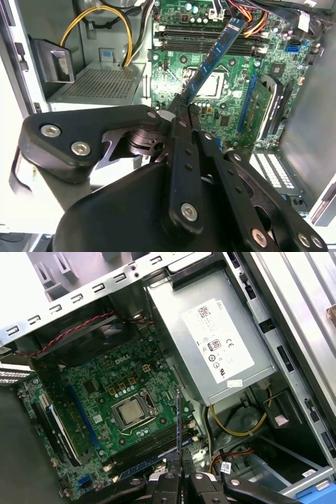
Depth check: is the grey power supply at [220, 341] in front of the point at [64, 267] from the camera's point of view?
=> yes
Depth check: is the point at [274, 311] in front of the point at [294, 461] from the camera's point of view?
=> yes
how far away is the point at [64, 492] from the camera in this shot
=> around 12.8 inches
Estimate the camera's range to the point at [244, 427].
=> around 13.9 inches
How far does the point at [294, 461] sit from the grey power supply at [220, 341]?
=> around 6.6 inches
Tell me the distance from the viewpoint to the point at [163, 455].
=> around 13.0 inches
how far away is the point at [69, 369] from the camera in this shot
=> around 13.6 inches
